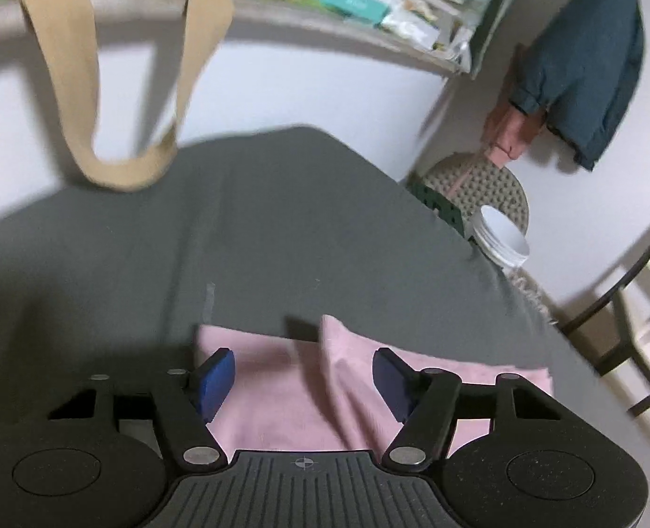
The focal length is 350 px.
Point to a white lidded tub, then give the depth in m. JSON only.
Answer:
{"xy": [504, 236], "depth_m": 1.154}

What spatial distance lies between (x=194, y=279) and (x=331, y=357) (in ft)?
0.345

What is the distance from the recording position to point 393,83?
2.211 feet

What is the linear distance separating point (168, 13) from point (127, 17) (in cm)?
3.1

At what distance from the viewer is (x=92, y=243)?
8.10 inches

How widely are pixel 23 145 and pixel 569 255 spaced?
1788 millimetres

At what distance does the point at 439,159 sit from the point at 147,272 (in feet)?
4.714

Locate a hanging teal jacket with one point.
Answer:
[586,66]

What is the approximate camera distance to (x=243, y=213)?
0.291m

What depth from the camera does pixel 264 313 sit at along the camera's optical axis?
0.773 feet

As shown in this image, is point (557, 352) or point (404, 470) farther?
point (557, 352)

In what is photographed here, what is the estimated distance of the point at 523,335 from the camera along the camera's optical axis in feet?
1.191

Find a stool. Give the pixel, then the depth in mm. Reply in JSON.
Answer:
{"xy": [483, 184], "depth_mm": 1326}

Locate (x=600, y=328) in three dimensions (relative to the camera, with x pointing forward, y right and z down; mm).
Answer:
(1236, 1262, 278)

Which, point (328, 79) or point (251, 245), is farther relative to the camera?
point (328, 79)

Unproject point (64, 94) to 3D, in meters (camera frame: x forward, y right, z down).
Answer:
(0.158, -0.160, -0.108)

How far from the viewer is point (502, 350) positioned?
12.92 inches

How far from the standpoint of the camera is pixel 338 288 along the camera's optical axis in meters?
0.282

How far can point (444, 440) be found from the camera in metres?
0.067

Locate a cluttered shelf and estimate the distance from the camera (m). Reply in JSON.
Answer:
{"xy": [352, 24], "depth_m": 0.382}

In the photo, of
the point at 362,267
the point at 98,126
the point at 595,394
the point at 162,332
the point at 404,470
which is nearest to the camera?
the point at 404,470

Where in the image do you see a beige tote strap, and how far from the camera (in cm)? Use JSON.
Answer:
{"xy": [83, 99], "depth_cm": 17.6}
